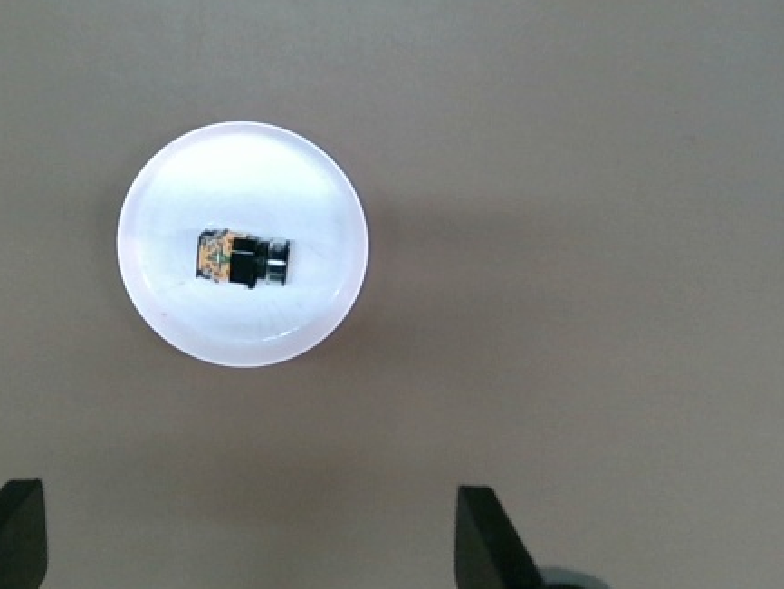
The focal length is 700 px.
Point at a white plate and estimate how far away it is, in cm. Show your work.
Position in the image: (245, 327)
Endpoints: (116, 244), (368, 244)
Size in the image = 368 - 116 = 252 px
True size ≈ 18.7 cm
Distance = focal length · true size / size in the image = 700 · 18.7 / 252 = 51.9 cm
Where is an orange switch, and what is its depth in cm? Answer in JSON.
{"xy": [239, 260], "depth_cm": 50.6}
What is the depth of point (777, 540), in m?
0.593
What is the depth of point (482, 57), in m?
0.511
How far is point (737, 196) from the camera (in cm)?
53.4
